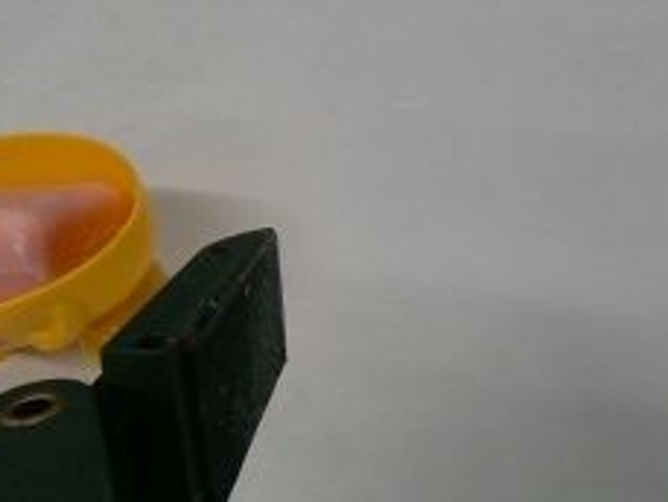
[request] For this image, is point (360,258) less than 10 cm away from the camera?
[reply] No.
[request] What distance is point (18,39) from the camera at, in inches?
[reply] Roughly 16.3 in from the viewpoint.
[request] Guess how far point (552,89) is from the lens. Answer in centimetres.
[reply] About 24.8 cm from the camera.
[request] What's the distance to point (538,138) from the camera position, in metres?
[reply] Approximately 0.235 m.
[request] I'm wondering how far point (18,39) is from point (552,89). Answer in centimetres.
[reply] Just about 32.8 cm.
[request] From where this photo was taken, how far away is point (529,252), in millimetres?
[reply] Maybe 208 mm.
